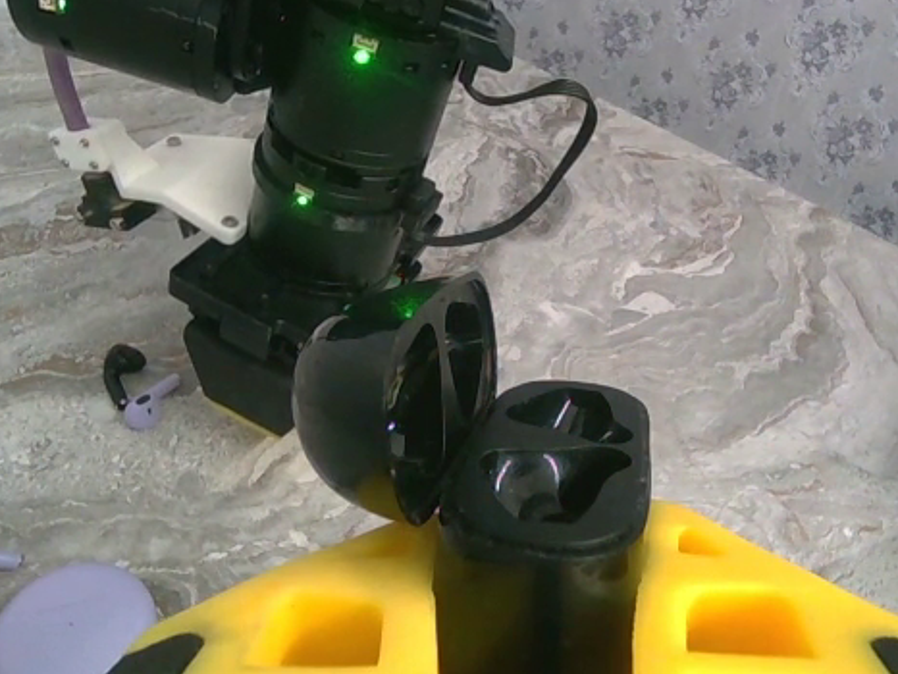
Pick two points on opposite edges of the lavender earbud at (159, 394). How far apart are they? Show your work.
Physical size ≈ 2.9 cm
Endpoints: (130, 424), (178, 376)
Size in pixels = √((178 − 130)² + (424 − 376)²) = 68 px
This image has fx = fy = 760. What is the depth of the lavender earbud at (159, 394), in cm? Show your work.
Depth = focal length × physical size ÷ size in pixels = 760 × 2.9 ÷ 68 = 32.4 cm
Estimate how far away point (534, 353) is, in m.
0.42
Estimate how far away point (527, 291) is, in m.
0.46
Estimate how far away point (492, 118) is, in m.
0.60
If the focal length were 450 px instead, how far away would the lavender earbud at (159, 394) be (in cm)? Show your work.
Depth = focal length × physical size ÷ size in pixels = 450 × 2.9 ÷ 68 = 19.2 cm
